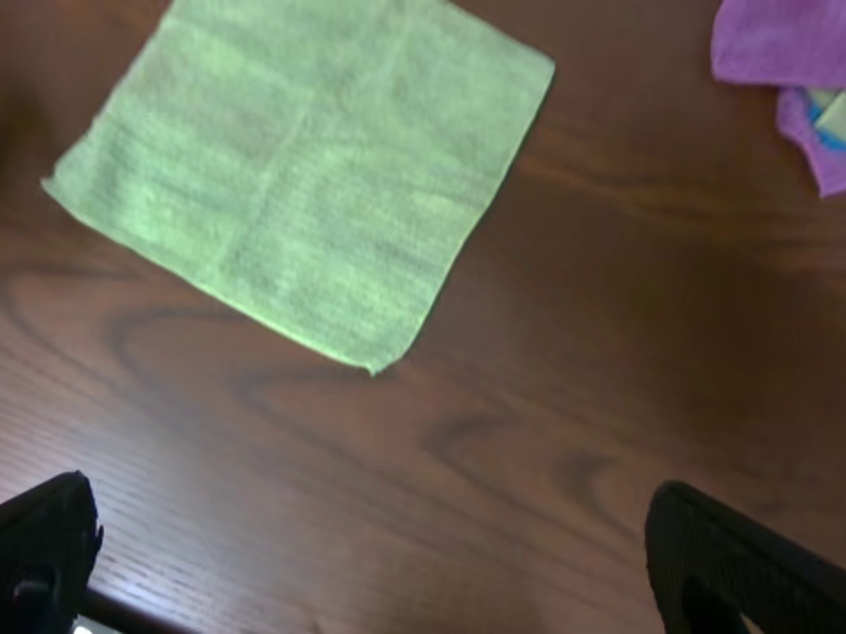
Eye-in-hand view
Operator: Figure out whether the green cloth located at (x=288, y=161) lies left or right of the hand.
Robot: Left.
Operator: Say the depth of the green cloth located at (x=288, y=161).
Robot: 423 mm.
